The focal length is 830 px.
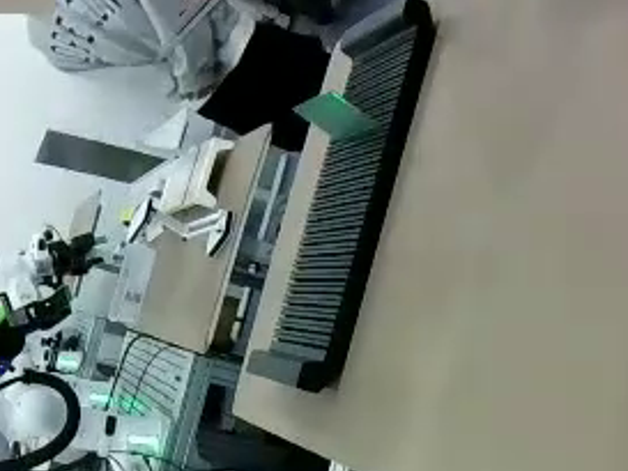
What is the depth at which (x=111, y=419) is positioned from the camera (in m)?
2.08

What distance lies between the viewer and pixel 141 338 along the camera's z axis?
265.2 cm

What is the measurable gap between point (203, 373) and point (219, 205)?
1.519 feet

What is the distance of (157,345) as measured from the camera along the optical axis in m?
2.45

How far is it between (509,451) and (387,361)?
231 millimetres

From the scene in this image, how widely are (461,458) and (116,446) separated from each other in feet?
5.04

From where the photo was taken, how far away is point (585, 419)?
1.756ft

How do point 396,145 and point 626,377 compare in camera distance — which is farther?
point 396,145

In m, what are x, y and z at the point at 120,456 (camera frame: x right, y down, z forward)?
(-0.500, 0.554, 2.029)

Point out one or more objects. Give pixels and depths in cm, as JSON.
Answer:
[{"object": "small green PCB", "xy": [339, 116], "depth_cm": 99.7}, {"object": "rack", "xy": [346, 189], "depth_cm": 99.3}]

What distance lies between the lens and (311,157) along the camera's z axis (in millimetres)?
1214

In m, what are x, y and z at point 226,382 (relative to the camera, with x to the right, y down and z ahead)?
(-0.224, 0.371, 2.076)

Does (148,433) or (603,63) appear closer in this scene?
(603,63)

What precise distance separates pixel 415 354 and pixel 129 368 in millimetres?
2072

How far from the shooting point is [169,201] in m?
2.61

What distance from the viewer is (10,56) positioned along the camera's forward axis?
15.805 feet

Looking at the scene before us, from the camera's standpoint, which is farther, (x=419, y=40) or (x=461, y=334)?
(x=419, y=40)

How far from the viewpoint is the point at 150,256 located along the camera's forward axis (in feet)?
9.38
